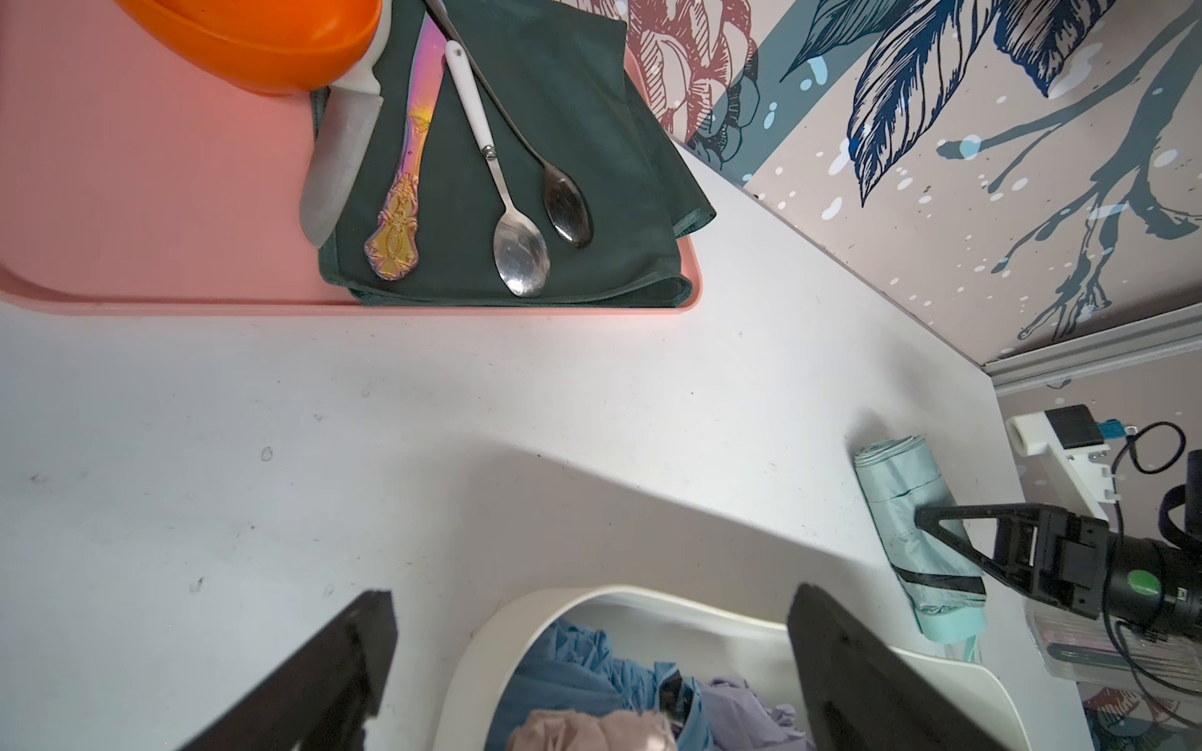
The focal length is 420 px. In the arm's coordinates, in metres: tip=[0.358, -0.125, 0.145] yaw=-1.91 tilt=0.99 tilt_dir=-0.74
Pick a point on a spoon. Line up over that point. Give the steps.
Spoon: pixel (519, 246)
Going straight down, the gripper lands at: (451, 583)
Error right in the image ≈ 0.015 m
Error up in the image ≈ 0.179 m
Image right, in the arm's axes = (cos(yaw), sin(yaw)) = (cos(-1.91), sin(-1.91)) = (-0.333, -0.943)
Image up, in the arm's axes = (-sin(yaw), cos(yaw)) = (0.943, -0.333)
Move = error right × image right + error up × image up = 0.015 × (-0.333, -0.943) + 0.179 × (0.943, -0.333) = (0.164, -0.074) m
Target = tip + move = (0.358, -0.125) + (0.164, -0.074) = (0.522, -0.199) m
Length of the move = √(0.164² + (-0.074)²) = 0.180 m
Lined up to begin with (within 0.02 m)? 0.180 ≥ 0.02, so no
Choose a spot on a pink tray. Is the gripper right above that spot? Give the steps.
Pink tray: pixel (152, 165)
Going straight down, the gripper lands at: (451, 583)
Error right in the image ≈ -0.152 m
Error up in the image ≈ 0.161 m
Image right, in the arm's axes = (cos(yaw), sin(yaw)) = (cos(-1.91), sin(-1.91)) = (-0.333, -0.943)
Image up, in the arm's axes = (-sin(yaw), cos(yaw)) = (0.943, -0.333)
Move = error right × image right + error up × image up = -0.152 × (-0.333, -0.943) + 0.161 × (0.943, -0.333) = (0.202, 0.090) m
Target = tip + move = (0.358, -0.125) + (0.202, 0.090) = (0.560, -0.035) m
Length of the move = √(0.202² + 0.090²) = 0.221 m
Lined up (within 0.02 m)? 0.221 ≥ 0.02, so no
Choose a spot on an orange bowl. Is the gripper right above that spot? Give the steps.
Orange bowl: pixel (332, 27)
Going straight down, the gripper lands at: (451, 583)
Error right in the image ≈ -0.101 m
Error up in the image ≈ 0.240 m
Image right, in the arm's axes = (cos(yaw), sin(yaw)) = (cos(-1.91), sin(-1.91)) = (-0.333, -0.943)
Image up, in the arm's axes = (-sin(yaw), cos(yaw)) = (0.943, -0.333)
Move = error right × image right + error up × image up = -0.101 × (-0.333, -0.943) + 0.240 × (0.943, -0.333) = (0.260, 0.015) m
Target = tip + move = (0.358, -0.125) + (0.260, 0.015) = (0.618, -0.110) m
Length of the move = √(0.260² + 0.015²) = 0.260 m
Lined up (within 0.02 m)? 0.260 ≥ 0.02, so no
